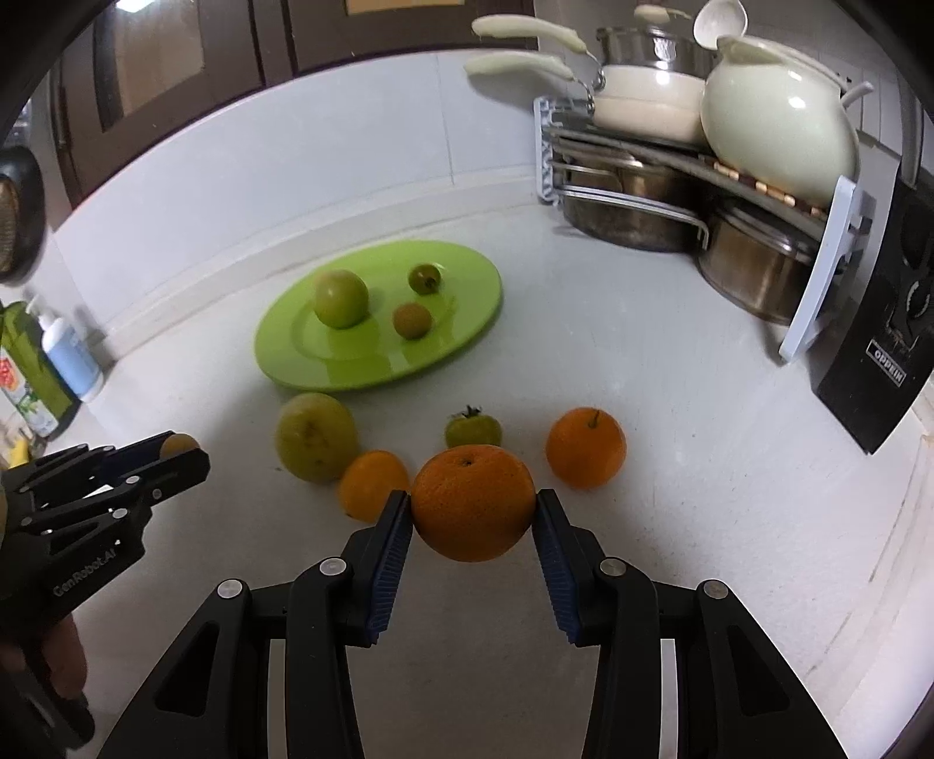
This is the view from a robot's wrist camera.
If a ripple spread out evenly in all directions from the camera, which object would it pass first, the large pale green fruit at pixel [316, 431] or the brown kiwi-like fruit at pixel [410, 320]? The large pale green fruit
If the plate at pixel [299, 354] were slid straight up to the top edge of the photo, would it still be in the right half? No
